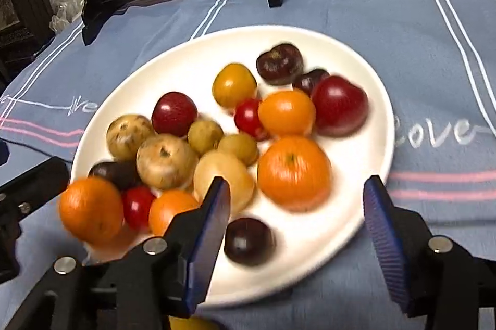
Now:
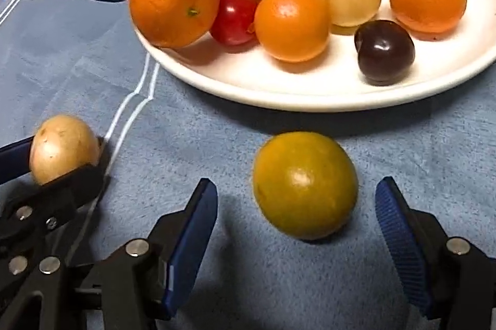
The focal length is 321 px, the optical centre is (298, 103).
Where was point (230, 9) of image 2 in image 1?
[135, 206]
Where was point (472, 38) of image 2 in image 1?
[343, 204]
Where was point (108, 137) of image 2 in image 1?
hidden
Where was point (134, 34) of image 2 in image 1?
hidden
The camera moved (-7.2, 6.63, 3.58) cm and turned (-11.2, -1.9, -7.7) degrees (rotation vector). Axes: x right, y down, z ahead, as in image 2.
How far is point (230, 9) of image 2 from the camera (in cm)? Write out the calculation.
In image 1: (135, 206)
Lens distortion: too large to triangulate
Depth by eye ~ 15.9 cm
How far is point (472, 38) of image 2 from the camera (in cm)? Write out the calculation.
In image 1: (343, 204)
Lens distortion: too large to triangulate
Depth by eye ~ 15.8 cm
